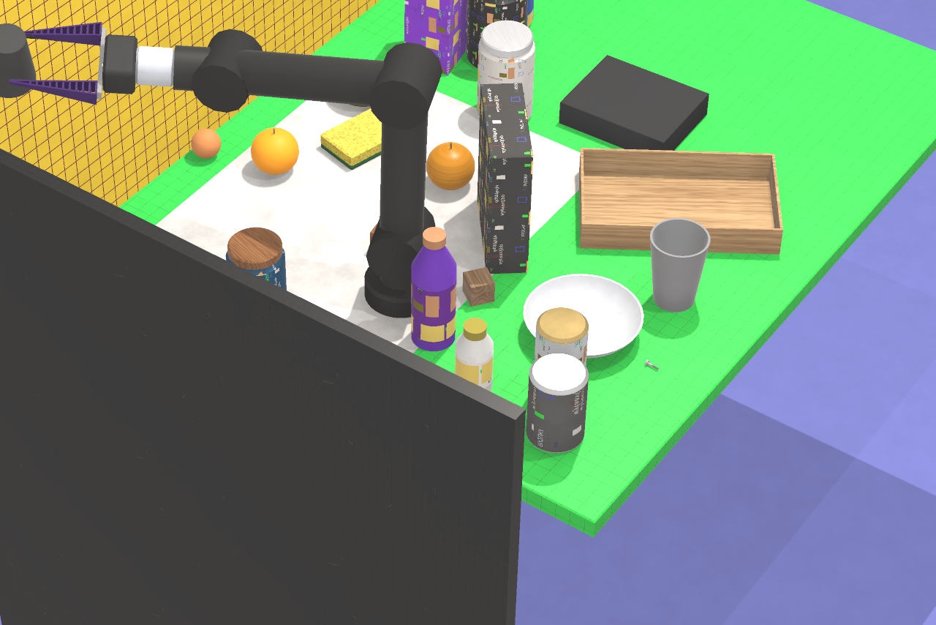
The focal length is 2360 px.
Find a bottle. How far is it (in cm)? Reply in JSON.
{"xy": [474, 353], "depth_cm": 298.7}
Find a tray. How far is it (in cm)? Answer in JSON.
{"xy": [679, 191], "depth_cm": 334.9}
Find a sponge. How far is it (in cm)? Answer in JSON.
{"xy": [355, 140], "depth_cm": 338.6}
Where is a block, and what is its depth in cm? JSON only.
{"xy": [478, 286], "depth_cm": 314.6}
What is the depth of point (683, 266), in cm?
309.7
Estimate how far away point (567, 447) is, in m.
2.961
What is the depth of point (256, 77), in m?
3.020
